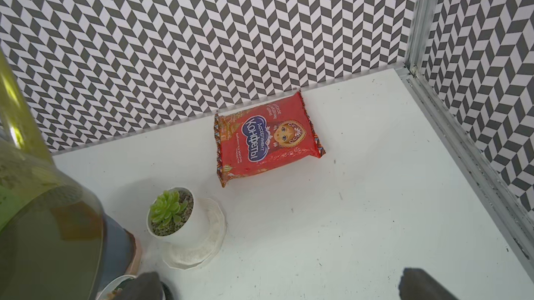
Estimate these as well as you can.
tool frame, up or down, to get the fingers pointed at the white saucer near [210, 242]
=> Down.
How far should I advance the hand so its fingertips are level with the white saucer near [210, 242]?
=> 271mm.
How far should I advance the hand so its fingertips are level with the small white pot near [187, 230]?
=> 249mm.
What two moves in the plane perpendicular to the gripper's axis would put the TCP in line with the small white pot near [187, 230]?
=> Left by 126mm / down by 238mm.
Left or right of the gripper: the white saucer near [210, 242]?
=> Left.
